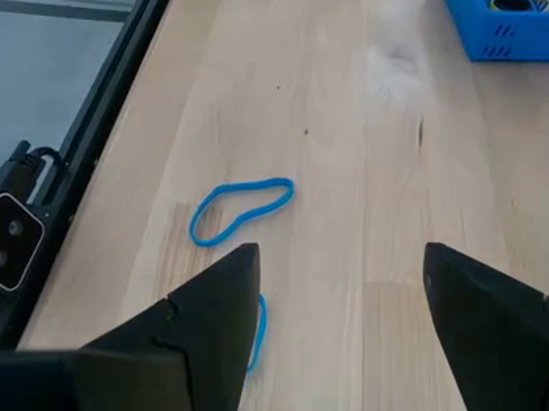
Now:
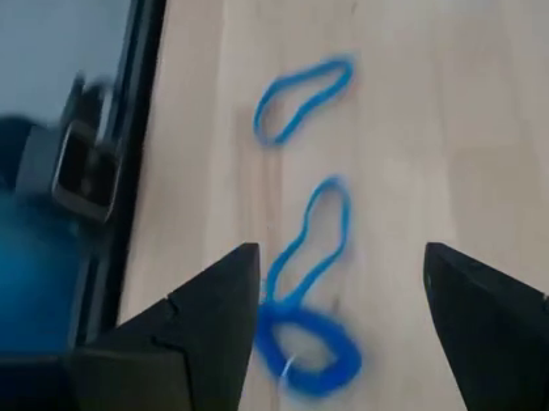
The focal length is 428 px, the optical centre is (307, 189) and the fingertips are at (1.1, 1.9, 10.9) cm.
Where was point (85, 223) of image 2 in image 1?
out of view
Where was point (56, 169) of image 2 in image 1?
out of view
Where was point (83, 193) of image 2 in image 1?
out of view
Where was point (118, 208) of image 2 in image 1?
[29, 279]
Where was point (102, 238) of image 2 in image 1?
out of view
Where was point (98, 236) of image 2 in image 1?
out of view
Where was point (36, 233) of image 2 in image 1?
out of view
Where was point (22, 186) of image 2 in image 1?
out of view
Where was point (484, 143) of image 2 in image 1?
[398, 280]
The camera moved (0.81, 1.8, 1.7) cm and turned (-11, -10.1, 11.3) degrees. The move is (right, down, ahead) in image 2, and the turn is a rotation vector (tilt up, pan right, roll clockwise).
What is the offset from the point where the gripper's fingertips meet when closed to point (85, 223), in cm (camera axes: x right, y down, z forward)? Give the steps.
In image 1: out of view, so can't triangulate
Depth ≈ 24.3 cm
Right of the camera = (x - centre x) × depth / focal length = (85 - 307) × 24.3 / 428 = -12.6 cm
Down from the camera = (y - centre y) × depth / focal length = (223 - 189) × 24.3 / 428 = 1.9 cm
From the fingertips = (right, down, depth) - fingertips = (-12.6, 1.9, 24.3) - (1.1, 1.9, 10.9) = (-13.7, 0.0, 13.4) cm
Between the fingers? no
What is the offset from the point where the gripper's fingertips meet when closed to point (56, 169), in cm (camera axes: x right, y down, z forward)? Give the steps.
In image 1: out of view, so can't triangulate
Depth ≈ 21.7 cm
Right of the camera = (x - centre x) × depth / focal length = (56 - 307) × 21.7 / 428 = -12.7 cm
Down from the camera = (y - centre y) × depth / focal length = (169 - 189) × 21.7 / 428 = -1.0 cm
From the fingertips = (right, down, depth) - fingertips = (-12.7, -1.0, 21.7) - (1.1, 1.9, 10.9) = (-13.8, -2.9, 10.8) cm
Between the fingers? no
